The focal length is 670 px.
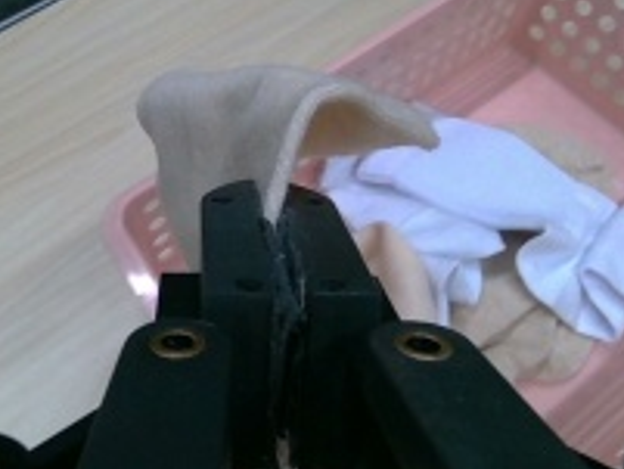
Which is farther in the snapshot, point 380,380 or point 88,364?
point 88,364

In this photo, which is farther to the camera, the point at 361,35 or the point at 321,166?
the point at 361,35

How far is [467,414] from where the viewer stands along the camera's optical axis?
6.7 cm

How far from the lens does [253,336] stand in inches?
3.30

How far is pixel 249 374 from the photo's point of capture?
8.5 cm

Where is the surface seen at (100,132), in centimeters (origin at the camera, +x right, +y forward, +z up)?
(-12.6, 38.6, 6.1)

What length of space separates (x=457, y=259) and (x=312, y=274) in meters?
0.245

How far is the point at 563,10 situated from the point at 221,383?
38.3 cm

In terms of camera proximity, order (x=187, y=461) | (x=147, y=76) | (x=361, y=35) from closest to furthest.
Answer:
1. (x=187, y=461)
2. (x=147, y=76)
3. (x=361, y=35)

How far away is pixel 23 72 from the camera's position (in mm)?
399

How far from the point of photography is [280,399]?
88 millimetres

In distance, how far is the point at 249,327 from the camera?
8.3 centimetres

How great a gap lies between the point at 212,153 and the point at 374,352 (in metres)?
0.096

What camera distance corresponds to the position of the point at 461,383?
71mm

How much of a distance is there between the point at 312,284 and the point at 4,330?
0.294 meters

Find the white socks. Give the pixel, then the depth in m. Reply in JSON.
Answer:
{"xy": [619, 243], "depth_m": 0.356}

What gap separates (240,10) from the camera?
17.15 inches

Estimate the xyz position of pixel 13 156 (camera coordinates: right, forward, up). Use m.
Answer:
(-0.175, 0.372, 0.045)
